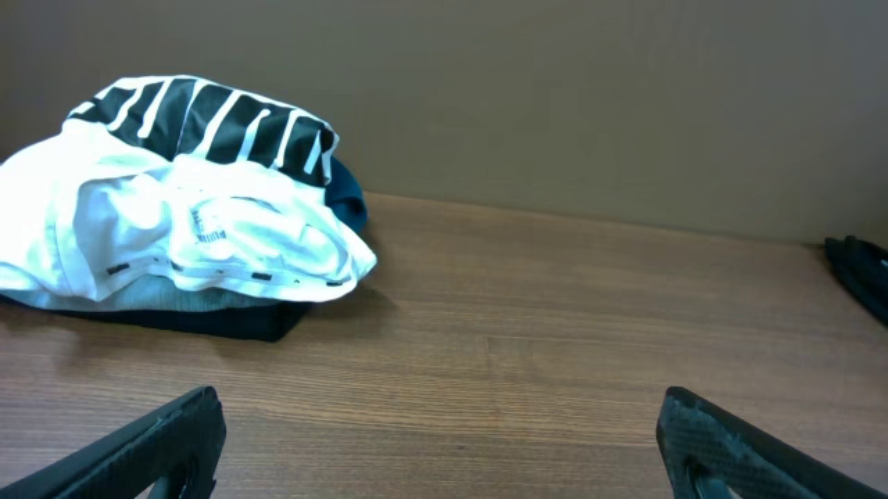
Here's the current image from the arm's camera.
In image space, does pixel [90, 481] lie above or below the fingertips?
Below.
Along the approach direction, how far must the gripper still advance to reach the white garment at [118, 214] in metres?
Approximately 0.194 metres.
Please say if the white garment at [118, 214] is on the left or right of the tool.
left
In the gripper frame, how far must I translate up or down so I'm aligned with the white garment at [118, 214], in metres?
Down by 0.032 metres.
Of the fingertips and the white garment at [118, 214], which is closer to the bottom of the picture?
The fingertips.
